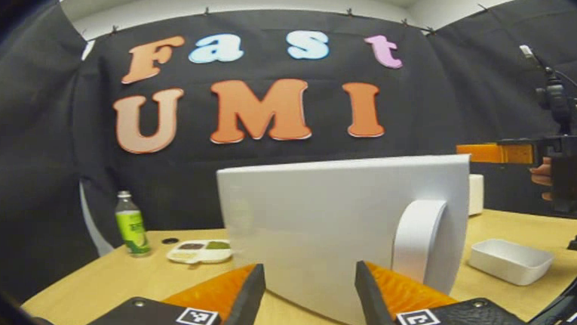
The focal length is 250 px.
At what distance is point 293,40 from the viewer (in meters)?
0.99

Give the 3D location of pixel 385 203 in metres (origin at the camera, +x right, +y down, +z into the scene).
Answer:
(0.073, 0.035, 0.169)

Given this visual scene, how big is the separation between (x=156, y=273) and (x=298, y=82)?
0.89 m

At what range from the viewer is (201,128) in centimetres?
89.5

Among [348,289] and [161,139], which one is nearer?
[348,289]

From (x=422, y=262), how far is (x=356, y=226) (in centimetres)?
7.5

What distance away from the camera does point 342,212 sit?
0.20 m

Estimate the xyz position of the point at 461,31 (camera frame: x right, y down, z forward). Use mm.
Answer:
(1006, -907, 950)

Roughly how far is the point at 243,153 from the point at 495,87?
1289mm

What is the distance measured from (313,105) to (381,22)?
28.35 inches

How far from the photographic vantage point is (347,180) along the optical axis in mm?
194

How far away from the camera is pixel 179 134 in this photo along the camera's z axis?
2.912 feet

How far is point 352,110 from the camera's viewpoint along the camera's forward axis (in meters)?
0.95

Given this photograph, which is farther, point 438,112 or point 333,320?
point 438,112

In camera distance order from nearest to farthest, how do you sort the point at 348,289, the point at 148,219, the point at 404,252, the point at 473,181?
the point at 404,252
the point at 348,289
the point at 473,181
the point at 148,219

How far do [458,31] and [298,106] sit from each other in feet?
3.80

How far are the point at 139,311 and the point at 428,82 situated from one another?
128.8cm

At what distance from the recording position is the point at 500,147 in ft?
0.65

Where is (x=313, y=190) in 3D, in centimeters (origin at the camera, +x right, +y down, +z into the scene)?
(2.3, 3.0, 22.4)

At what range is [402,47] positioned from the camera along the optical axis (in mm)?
1010

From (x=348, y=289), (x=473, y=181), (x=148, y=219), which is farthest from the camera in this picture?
(x=148, y=219)

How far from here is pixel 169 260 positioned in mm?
485
